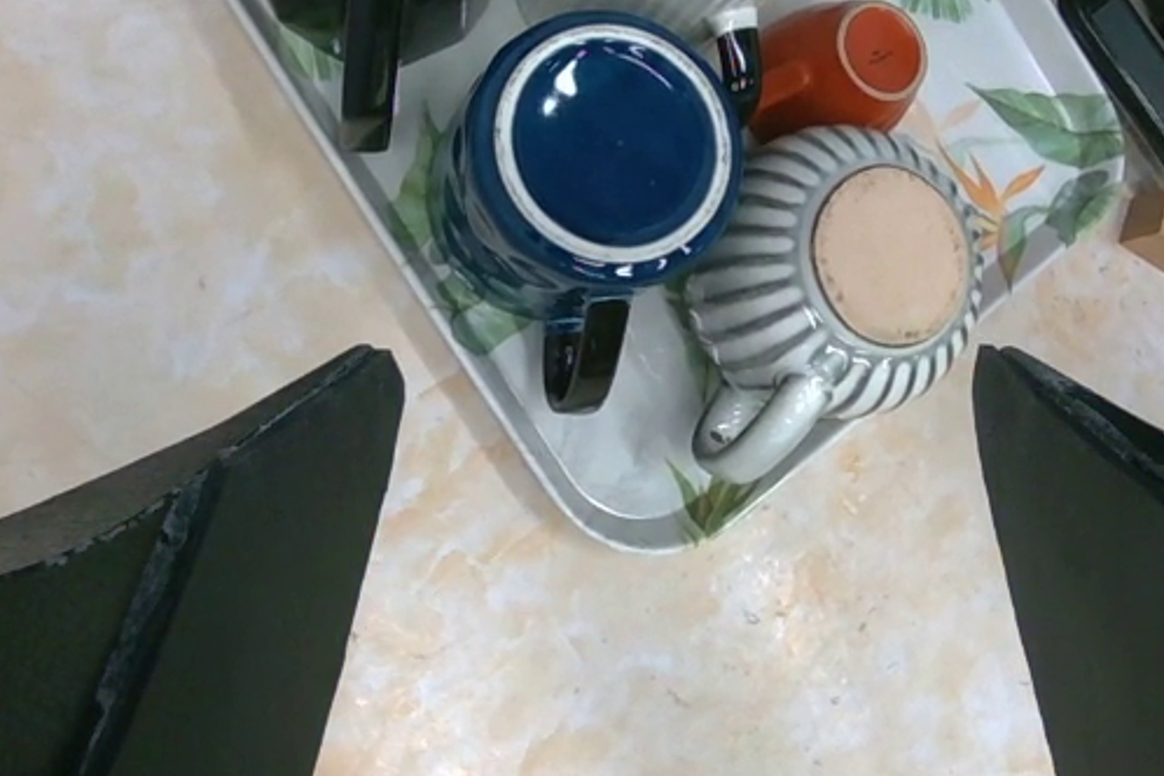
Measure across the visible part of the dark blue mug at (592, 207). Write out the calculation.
Actual span ≈ 7.6 cm
Edges: (461, 114), (683, 271)
Span in pixels = √((683 - 461)² + (271 - 114)²) = 272 px
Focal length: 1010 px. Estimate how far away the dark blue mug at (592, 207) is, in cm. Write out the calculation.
Distance = focal length × actual span / span in pixels = 1010 × 7.6 / 272 = 28.2 cm
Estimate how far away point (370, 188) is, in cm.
34.9
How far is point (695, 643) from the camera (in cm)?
36.3
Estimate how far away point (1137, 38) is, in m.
0.448
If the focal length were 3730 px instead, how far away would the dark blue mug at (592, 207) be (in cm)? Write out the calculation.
Distance = focal length × actual span / span in pixels = 3730 × 7.6 / 272 = 104.2 cm
